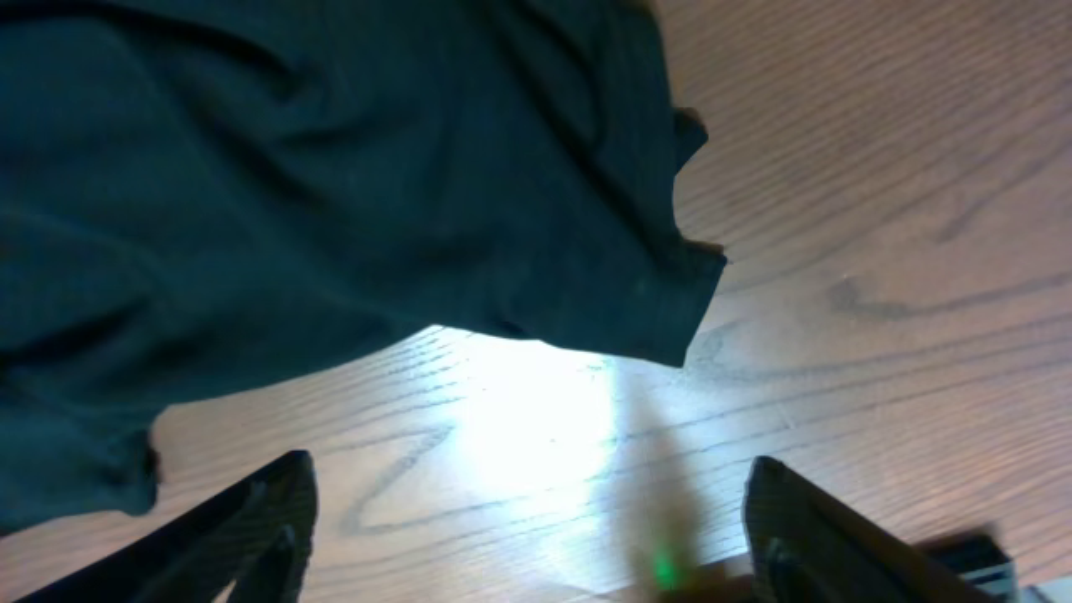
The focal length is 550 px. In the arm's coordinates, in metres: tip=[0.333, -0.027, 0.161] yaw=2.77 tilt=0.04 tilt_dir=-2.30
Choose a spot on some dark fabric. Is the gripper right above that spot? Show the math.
Dark fabric: at (314, 176)
Where the gripper would land: (527, 233)
Error right in the picture ~ -0.096 m
Error up in the picture ~ 0.027 m
Picture right, in the arm's axes = (cos(yaw), sin(yaw)) = (cos(2.77), sin(2.77)) = (-0.932, 0.363)
Picture up, in the arm's axes = (-sin(yaw), cos(yaw)) = (-0.363, -0.932)
Move = error right * picture right + error up * picture up = -0.096 * (-0.932, 0.363) + 0.027 * (-0.363, -0.932) = (0.080, -0.060) m
Goal = tip + move = (0.333, -0.027) + (0.080, -0.060) = (0.413, -0.087) m
Distance to move = sqrt(0.080**2 + (-0.060)**2) = 0.100 m
Lined up (within 0.02 m)? 0.100 >= 0.02, so no
